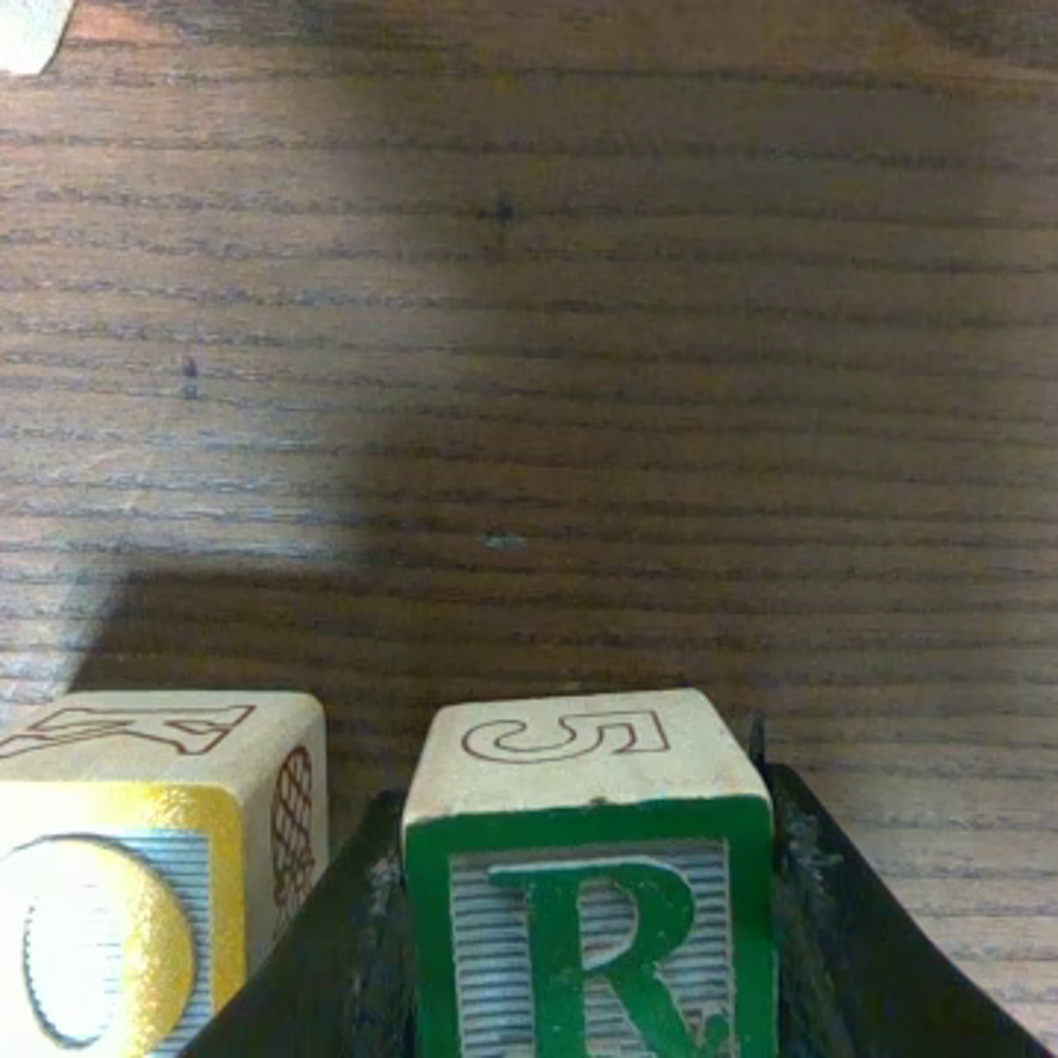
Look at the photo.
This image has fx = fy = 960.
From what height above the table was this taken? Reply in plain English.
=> The camera is 105 mm above the table.
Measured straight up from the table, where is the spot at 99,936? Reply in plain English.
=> Relative to the table, the height of the spot at 99,936 is 30 mm.
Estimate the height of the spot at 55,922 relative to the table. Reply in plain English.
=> Relative to the table, the height of the spot at 55,922 is 30 mm.
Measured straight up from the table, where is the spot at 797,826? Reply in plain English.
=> Measured up from the table, the spot at 797,826 is at 32 mm.
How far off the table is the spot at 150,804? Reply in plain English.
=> The spot at 150,804 is 29 mm above the table.
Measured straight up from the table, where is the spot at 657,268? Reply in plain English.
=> Measured up from the table, the spot at 657,268 is at 0 mm.
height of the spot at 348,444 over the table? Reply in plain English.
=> Measured up from the table, the spot at 348,444 is at 0 mm.
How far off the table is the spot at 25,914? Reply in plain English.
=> Measured up from the table, the spot at 25,914 is at 30 mm.
